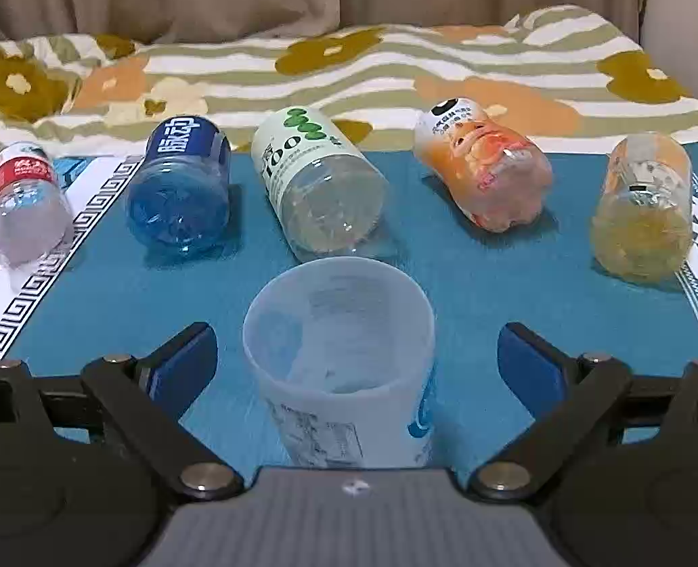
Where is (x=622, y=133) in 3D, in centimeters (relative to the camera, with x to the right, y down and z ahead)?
(44.3, -22.8, 70.2)

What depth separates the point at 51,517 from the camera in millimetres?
47

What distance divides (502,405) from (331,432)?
0.322 ft

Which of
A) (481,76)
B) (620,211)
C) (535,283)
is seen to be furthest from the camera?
(481,76)

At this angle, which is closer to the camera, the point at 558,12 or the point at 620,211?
the point at 620,211

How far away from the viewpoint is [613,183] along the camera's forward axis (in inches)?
9.50

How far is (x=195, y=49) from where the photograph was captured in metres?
1.166

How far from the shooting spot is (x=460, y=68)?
913 millimetres

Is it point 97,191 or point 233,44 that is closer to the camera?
point 97,191

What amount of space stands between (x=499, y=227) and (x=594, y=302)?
71 millimetres

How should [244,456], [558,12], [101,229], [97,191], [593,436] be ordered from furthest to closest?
1. [558,12]
2. [97,191]
3. [101,229]
4. [244,456]
5. [593,436]

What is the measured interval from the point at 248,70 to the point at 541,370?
1112 mm

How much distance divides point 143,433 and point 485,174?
233 millimetres

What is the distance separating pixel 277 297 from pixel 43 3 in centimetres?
169.8

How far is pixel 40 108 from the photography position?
1034 millimetres

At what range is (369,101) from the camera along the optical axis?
30.39 inches

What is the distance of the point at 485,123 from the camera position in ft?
0.924

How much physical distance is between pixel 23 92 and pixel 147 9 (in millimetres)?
554

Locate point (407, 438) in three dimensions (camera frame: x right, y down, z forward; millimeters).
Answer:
(18, 50, 156)

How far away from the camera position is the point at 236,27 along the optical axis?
1.327m

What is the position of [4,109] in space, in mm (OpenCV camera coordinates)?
(-827, -380, 945)

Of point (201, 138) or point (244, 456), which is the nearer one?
point (244, 456)

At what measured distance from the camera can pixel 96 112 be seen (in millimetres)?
1005
